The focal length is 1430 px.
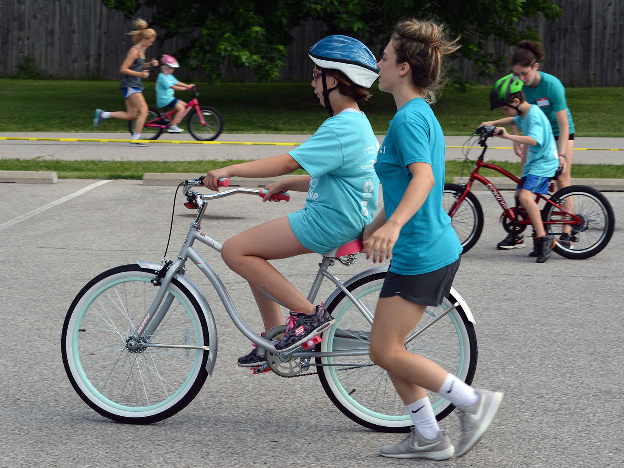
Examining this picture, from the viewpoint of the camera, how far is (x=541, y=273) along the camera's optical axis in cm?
1304

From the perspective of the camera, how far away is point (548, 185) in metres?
14.0

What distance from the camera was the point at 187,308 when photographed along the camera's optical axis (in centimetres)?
710

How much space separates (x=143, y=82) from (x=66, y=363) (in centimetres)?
4536

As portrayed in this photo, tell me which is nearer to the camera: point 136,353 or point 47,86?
point 136,353

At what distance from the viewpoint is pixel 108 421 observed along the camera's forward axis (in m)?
7.39

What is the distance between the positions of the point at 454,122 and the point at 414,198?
29915 millimetres

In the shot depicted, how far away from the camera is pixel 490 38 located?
49762mm

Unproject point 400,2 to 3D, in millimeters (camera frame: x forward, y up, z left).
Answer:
(35087, 5674, -2166)

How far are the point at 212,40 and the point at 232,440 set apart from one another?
90.4ft

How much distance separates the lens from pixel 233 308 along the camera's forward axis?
7.13 meters

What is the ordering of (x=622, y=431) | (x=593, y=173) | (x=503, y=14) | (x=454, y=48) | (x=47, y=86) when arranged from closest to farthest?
(x=454, y=48), (x=622, y=431), (x=593, y=173), (x=503, y=14), (x=47, y=86)

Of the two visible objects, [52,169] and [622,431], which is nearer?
[622,431]

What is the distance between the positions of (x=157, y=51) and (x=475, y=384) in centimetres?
4466

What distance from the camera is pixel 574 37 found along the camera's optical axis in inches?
1917

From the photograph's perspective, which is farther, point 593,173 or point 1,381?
point 593,173

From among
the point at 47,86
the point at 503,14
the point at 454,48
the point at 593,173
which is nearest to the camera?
the point at 454,48

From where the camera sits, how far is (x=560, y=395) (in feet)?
26.0

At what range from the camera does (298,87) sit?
1880 inches

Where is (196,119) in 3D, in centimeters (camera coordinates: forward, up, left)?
(2905, 233, 235)

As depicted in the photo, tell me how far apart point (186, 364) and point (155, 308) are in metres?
0.51

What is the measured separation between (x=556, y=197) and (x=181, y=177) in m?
7.65

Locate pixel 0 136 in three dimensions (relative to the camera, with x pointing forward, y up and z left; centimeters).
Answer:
(2933, 200, 639)
